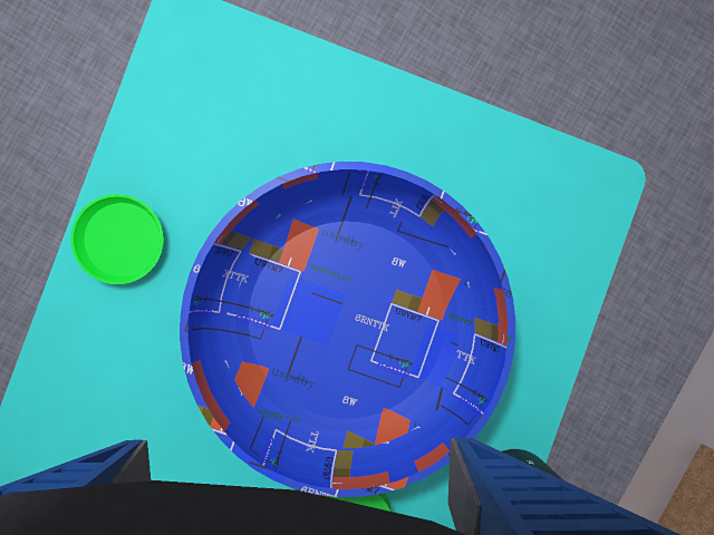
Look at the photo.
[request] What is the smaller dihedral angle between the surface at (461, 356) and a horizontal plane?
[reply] around 45°
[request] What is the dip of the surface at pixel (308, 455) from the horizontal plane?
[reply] around 61°
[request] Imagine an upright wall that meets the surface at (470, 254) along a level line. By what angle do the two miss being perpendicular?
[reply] around 67°
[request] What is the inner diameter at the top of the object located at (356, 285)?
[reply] around 175mm
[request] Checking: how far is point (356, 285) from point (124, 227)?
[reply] around 153mm
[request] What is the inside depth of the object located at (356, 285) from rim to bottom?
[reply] around 44mm
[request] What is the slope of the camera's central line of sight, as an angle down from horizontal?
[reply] around 87°
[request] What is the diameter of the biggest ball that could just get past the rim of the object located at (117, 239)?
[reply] around 53mm
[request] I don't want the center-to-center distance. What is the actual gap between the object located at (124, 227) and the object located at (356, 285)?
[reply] around 43mm
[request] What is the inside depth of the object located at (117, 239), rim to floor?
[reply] around 7mm
